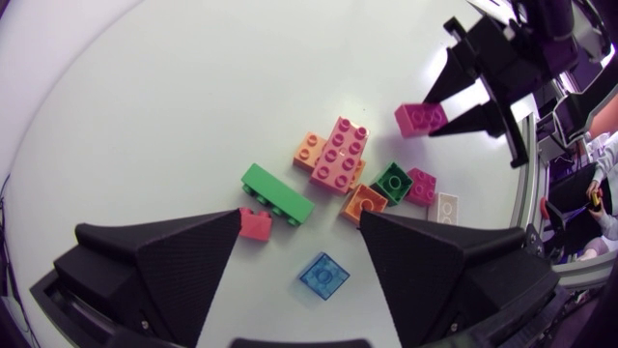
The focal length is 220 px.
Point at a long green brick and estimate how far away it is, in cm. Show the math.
Location: (277, 193)
Edge pixels: (244, 174), (307, 217)
Size in the image = √((307 - 244)² + (217 - 174)²) = 76 px
Actual size ≈ 6.3 cm
Depth = focal length × actual size / size in the image = 220 × 6.3 / 76 = 18.2 cm
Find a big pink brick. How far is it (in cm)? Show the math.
Location: (340, 154)
Edge pixels: (322, 146), (357, 163)
Size in the image = √((357 - 322)² + (163 - 146)²) = 39 px
Actual size ≈ 3.2 cm
Depth = focal length × actual size / size in the image = 220 × 3.2 / 39 = 18.1 cm
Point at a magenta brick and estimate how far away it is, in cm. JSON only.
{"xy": [420, 118], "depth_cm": 19.7}
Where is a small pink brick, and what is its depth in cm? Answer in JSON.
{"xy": [420, 186], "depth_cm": 19.5}
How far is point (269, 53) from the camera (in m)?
0.268
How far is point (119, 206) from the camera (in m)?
0.186
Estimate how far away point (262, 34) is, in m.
0.282
